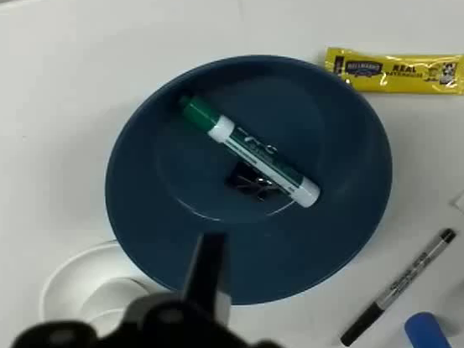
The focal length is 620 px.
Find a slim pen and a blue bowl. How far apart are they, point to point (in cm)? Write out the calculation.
Slim pen: at (399, 288), depth ≈ 51.5 cm
Blue bowl: at (286, 245), depth ≈ 43.9 cm
Offset in the image plane ≈ 10.6 cm
Depth offset = 51.5 − 43.9 = 7.6 cm
Distance = √(offset in the image plane² + depth offset²) = √(10.6² + 7.6²) = 13.0 cm
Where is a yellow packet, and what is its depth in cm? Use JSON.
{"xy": [412, 74], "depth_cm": 42.2}
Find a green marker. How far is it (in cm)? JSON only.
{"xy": [261, 156], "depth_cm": 41.6}
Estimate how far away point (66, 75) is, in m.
0.39
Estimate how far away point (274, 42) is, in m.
0.40
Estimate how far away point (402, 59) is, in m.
0.42
